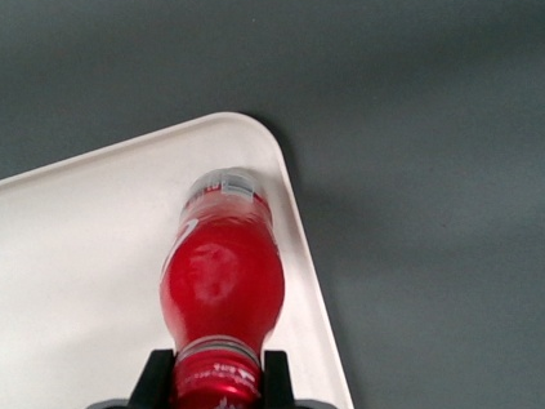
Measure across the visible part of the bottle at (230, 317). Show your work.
Actual span ~ 4.2 cm
Edge pixels: (164, 317), (278, 317)
Span in the image = 278 - 164 = 114 px
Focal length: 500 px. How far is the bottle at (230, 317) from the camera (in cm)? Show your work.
Depth = focal length * actual span / span in the image = 500 * 4.2 / 114 = 18.4 cm
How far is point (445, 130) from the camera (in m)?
0.290
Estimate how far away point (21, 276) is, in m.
0.325
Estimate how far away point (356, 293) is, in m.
0.308
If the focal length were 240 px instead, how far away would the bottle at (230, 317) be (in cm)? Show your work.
Depth = focal length * actual span / span in the image = 240 * 4.2 / 114 = 8.8 cm
